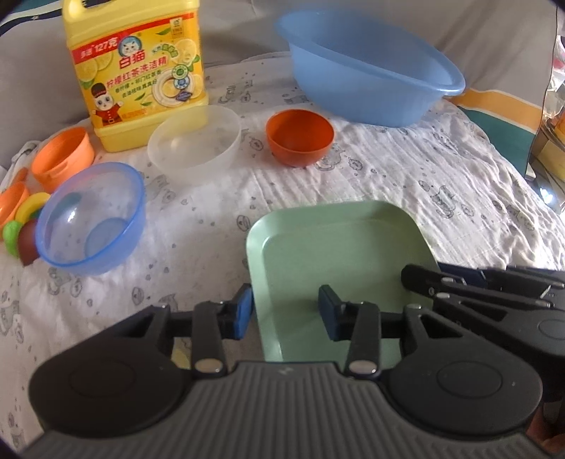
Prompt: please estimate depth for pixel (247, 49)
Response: 0.353 m.

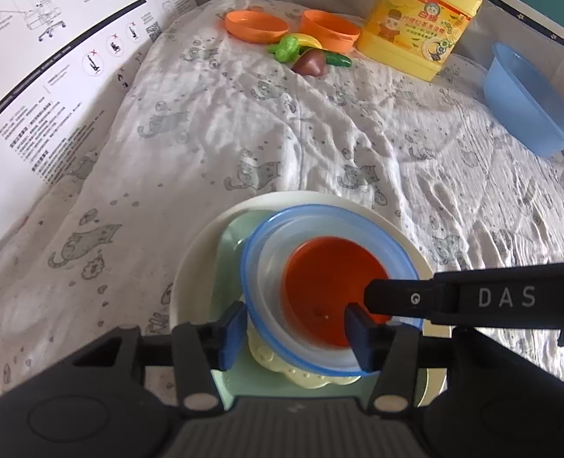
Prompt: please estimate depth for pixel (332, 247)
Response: 0.182 m.

